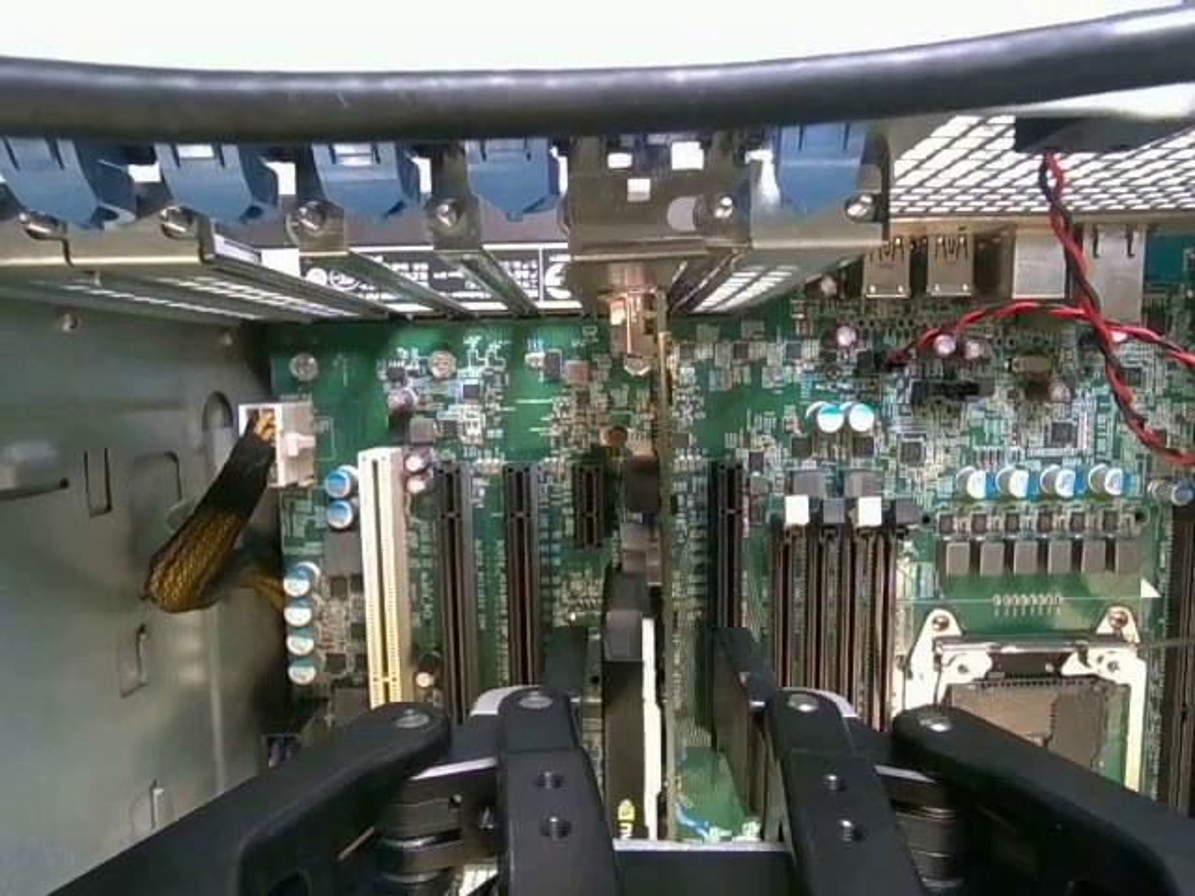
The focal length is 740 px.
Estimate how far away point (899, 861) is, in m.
0.071
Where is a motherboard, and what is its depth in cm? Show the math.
Position in the image: (940, 523)
Edge pixels: (290, 603), (1175, 522)
Size in the image = √((1175 - 290)² + (603 - 522)²) = 889 px
True size ≈ 27.2 cm
Depth = focal length × true size / size in the image = 740 × 27.2 / 889 = 22.6 cm
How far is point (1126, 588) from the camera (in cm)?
22.5
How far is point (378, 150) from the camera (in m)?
0.094
